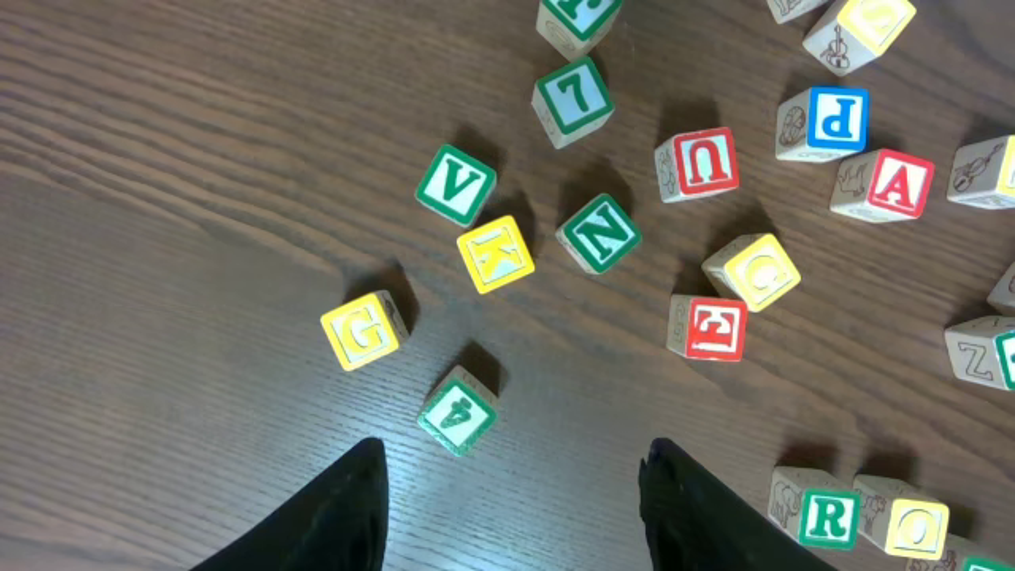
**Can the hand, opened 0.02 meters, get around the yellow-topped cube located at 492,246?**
No

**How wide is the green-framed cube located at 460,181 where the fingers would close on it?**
0.030 meters

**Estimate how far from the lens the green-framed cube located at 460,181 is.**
0.248 meters

